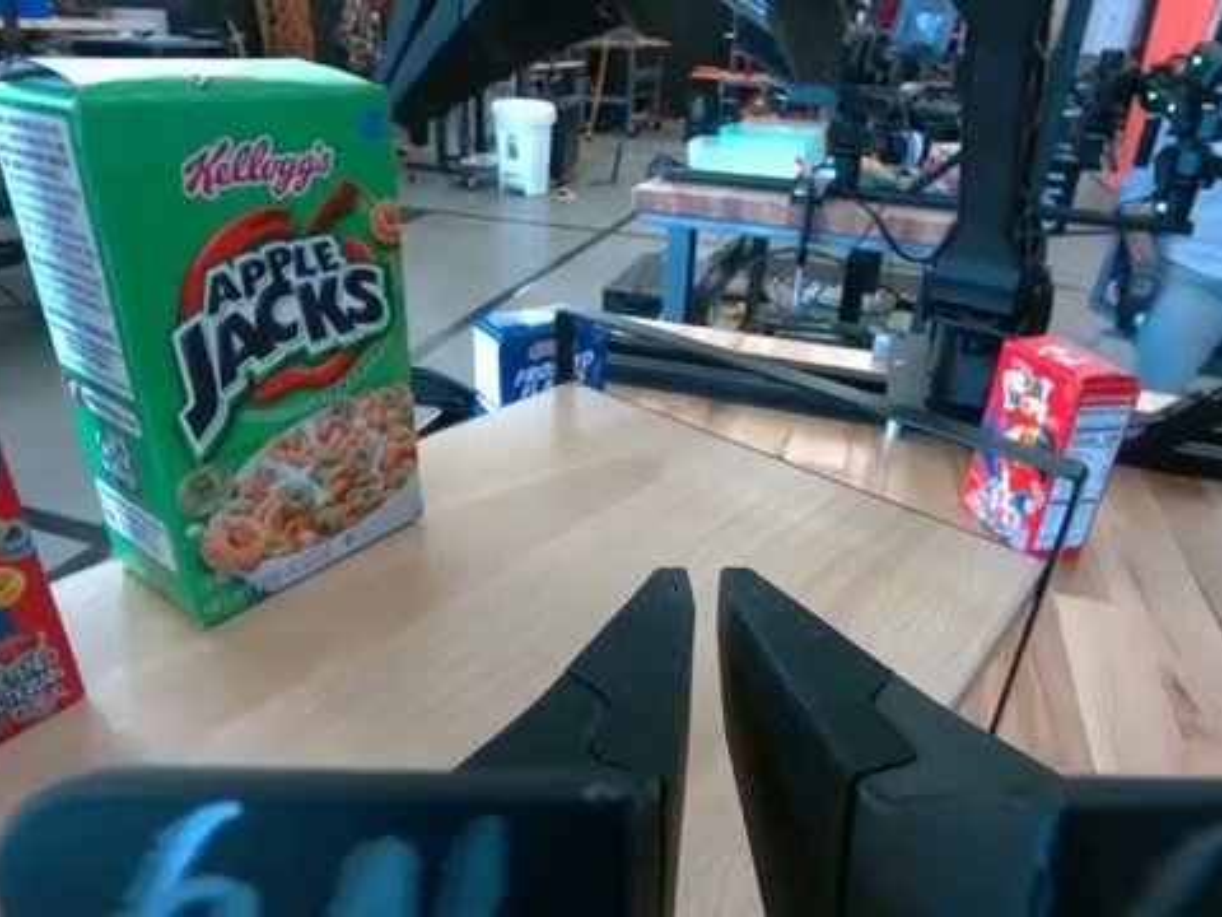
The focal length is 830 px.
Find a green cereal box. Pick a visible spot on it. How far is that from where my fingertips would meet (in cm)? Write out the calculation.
Where the fingertips would meet: pixel (713, 610), depth ≈ 11.0 cm
Green cereal box: pixel (199, 169), depth ≈ 16.5 cm
Ahead = object depth - fingertip depth = 16.5 - 11.0 = 5.5 cm
Right of the fingertips ≈ -9.8 cm
Down from the fingertips ≈ -7.9 cm
Total distance = √(ahead² + right² + down²) = √(5.5² + (-9.8)² + (-7.9)²) = 13.7 cm
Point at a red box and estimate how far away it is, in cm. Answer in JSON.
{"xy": [1065, 396], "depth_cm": 47.0}
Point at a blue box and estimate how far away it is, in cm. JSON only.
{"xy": [515, 345], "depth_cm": 49.1}
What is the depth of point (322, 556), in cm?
22.3
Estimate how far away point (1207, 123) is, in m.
1.502
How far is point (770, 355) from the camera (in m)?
0.808
